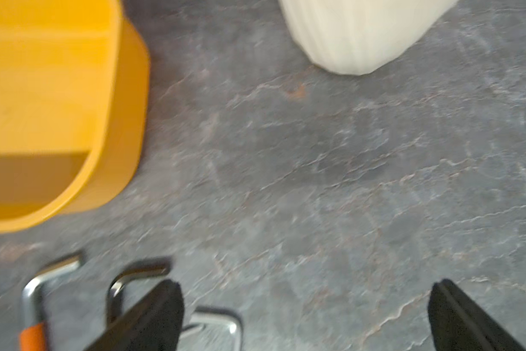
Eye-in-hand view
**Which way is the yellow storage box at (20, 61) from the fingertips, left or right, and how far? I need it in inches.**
Something like 9.3 inches to the left.

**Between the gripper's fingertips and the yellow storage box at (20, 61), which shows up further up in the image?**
In the image, the yellow storage box at (20, 61) appears further up.

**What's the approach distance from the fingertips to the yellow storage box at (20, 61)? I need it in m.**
0.176 meters from the fingertips.

